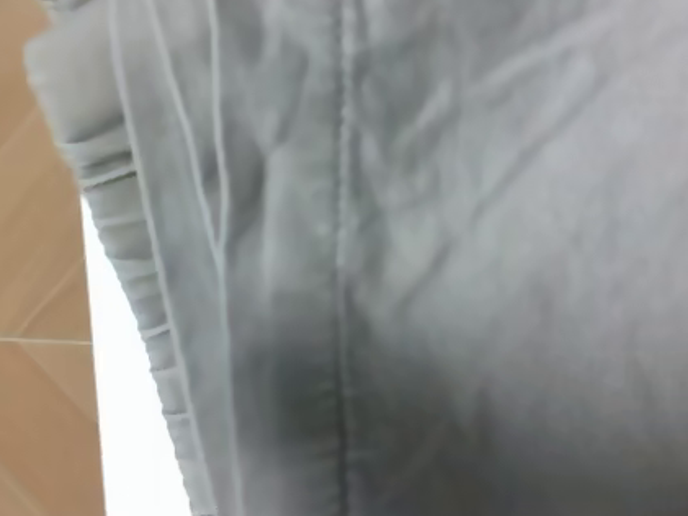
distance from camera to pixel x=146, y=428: 0.245 metres
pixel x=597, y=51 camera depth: 0.178 metres
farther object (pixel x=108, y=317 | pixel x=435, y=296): pixel x=108, y=317
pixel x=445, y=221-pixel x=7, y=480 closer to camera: pixel x=445, y=221
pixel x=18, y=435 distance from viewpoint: 1.179 metres
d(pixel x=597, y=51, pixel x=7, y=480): 1.152 metres
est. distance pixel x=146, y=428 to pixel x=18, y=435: 1.007 metres
